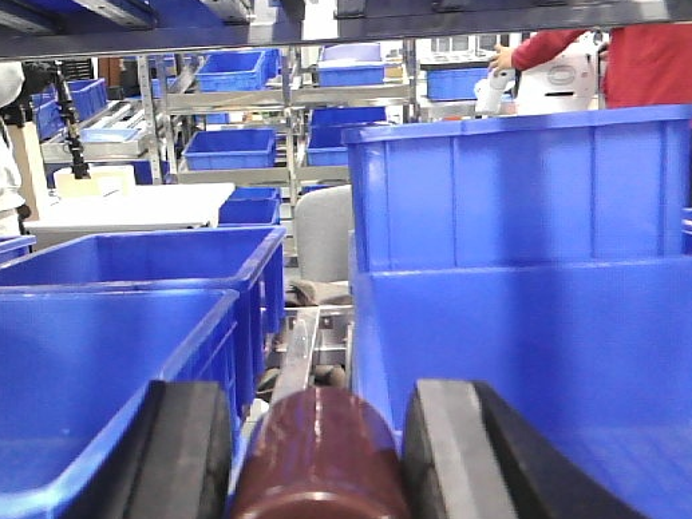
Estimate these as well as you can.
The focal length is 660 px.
The distance from the camera to the dark red cylinder @ (317, 458) is ten centimetres.
The distance from the camera to the spot at (82, 297) is sixty-five centimetres.
The distance from the camera to the spot at (581, 96) is two hundred twenty-seven centimetres.
